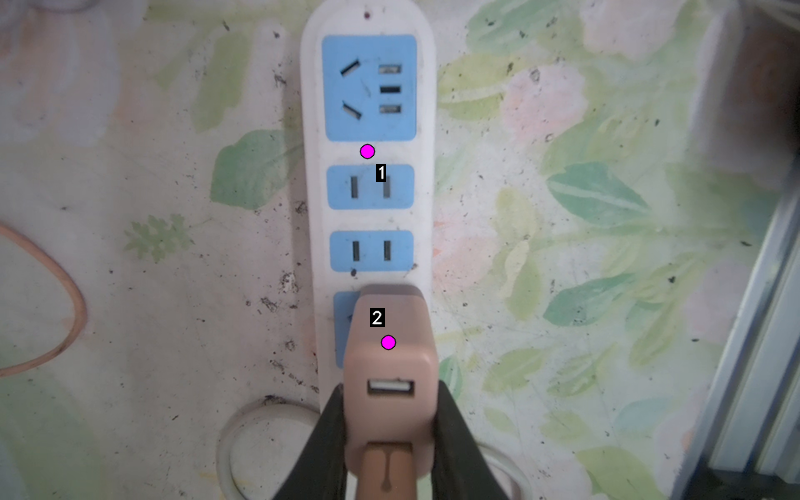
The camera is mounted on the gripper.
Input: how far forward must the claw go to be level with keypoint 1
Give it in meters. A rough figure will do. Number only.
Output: 0.05
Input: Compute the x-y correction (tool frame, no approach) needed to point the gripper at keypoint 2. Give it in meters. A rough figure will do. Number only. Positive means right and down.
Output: (0.00, -0.03)
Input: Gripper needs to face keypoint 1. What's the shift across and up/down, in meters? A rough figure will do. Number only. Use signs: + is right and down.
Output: (-0.01, -0.07)
